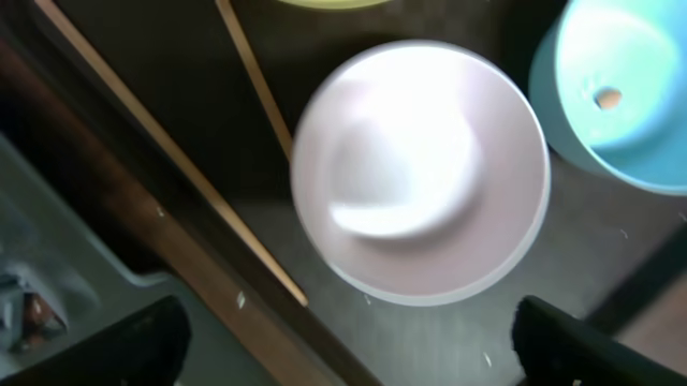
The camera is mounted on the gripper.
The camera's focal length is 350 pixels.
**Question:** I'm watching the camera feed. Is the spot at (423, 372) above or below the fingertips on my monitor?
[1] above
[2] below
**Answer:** [2]

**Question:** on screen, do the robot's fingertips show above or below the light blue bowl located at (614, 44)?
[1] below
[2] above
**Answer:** [1]

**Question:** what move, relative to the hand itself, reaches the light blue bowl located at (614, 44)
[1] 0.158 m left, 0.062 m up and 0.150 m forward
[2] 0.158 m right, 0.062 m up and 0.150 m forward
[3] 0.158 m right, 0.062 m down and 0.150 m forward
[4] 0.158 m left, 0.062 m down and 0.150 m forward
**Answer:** [2]

